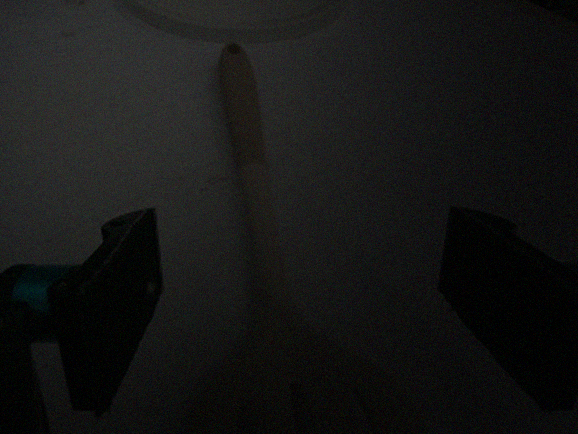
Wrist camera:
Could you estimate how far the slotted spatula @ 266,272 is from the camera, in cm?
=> 18.0cm
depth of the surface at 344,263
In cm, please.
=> 18.9cm
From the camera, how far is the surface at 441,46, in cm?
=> 31.8cm
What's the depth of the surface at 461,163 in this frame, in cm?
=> 23.8cm
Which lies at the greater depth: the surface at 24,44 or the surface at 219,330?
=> The surface at 24,44
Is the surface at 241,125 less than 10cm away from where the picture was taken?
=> No
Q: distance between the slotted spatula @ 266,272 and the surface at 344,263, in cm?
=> 3.8cm
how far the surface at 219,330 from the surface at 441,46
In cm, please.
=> 28.1cm
